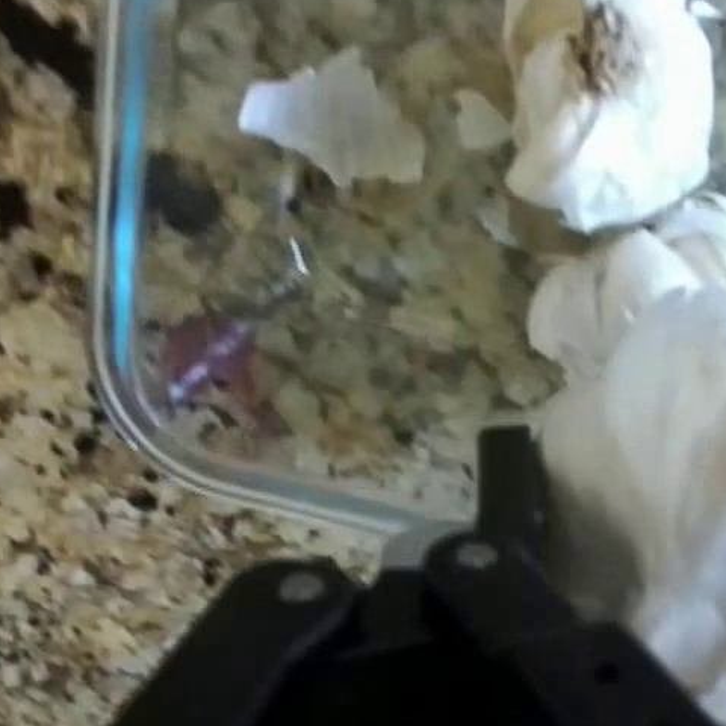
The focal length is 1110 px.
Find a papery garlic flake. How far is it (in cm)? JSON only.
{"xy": [322, 112], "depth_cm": 23.9}
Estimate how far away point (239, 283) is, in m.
0.27
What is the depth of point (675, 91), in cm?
20.5
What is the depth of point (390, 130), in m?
0.25
